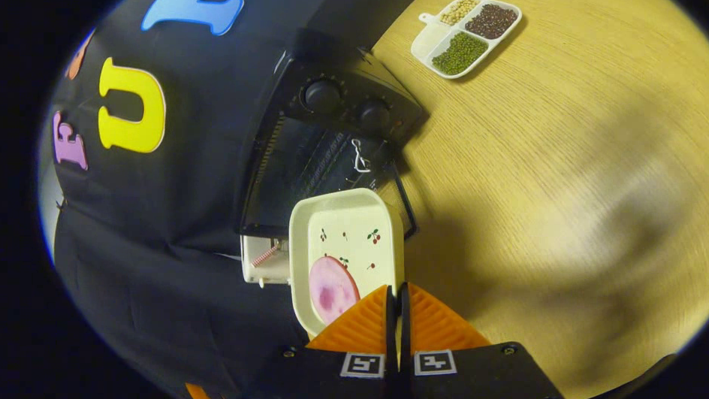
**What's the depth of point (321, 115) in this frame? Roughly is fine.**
approximately 26 centimeters

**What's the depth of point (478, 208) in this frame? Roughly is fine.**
approximately 22 centimeters

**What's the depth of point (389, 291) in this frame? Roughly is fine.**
approximately 13 centimeters

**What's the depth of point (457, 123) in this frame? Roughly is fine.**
approximately 26 centimeters

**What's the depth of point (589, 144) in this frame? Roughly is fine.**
approximately 12 centimeters

